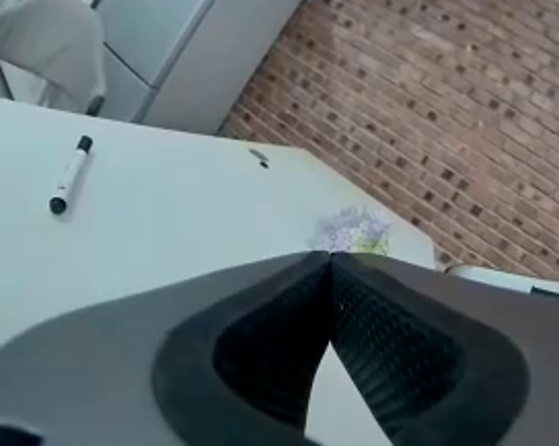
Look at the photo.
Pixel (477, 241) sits 119.5 cm from the camera.
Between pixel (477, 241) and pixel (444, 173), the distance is 32.3 cm.
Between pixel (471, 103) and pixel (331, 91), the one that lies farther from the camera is pixel (331, 91).
